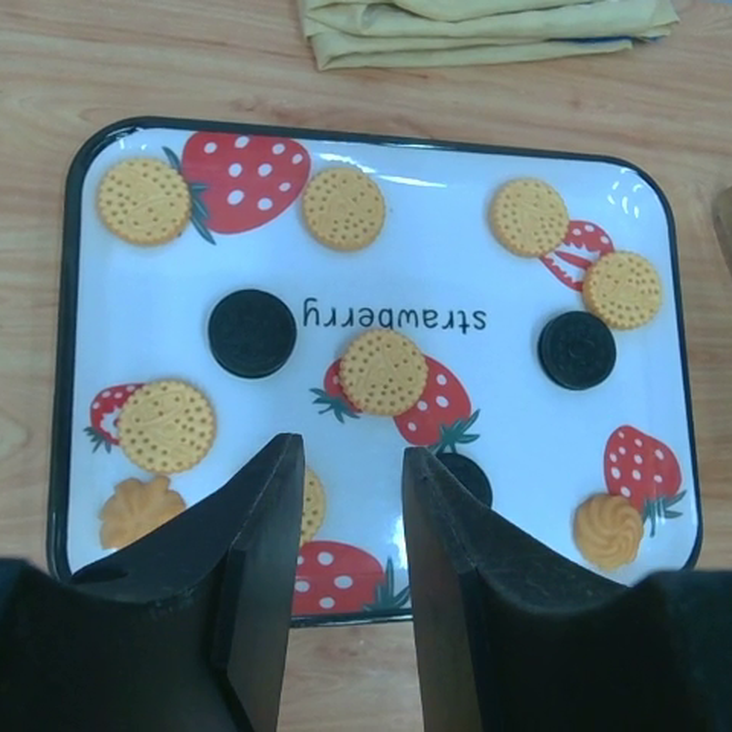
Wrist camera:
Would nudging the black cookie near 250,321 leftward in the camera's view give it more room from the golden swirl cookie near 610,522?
yes
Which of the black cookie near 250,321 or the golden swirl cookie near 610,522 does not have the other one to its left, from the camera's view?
the black cookie
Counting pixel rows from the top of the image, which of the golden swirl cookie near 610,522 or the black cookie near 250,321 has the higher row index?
the golden swirl cookie
